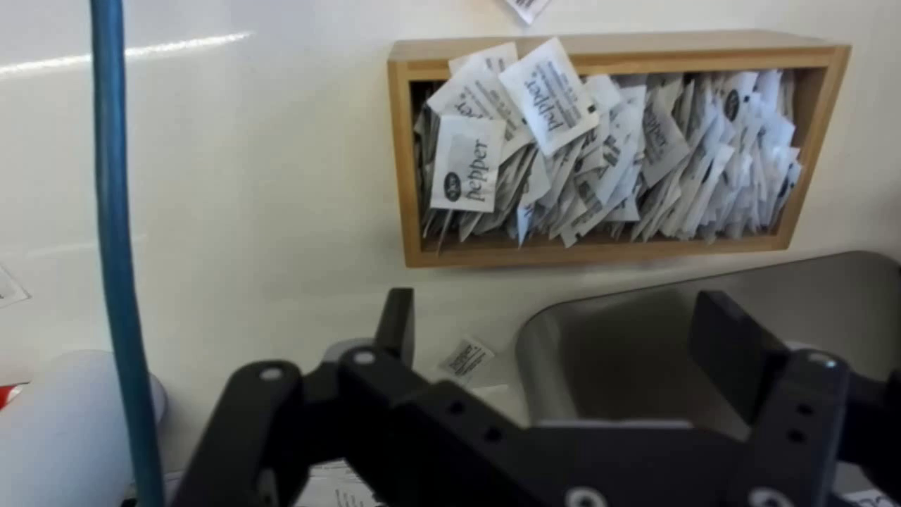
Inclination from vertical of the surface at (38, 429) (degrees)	5°
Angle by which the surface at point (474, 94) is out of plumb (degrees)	87°
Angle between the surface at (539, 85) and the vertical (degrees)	79°
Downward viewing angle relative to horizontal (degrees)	61°
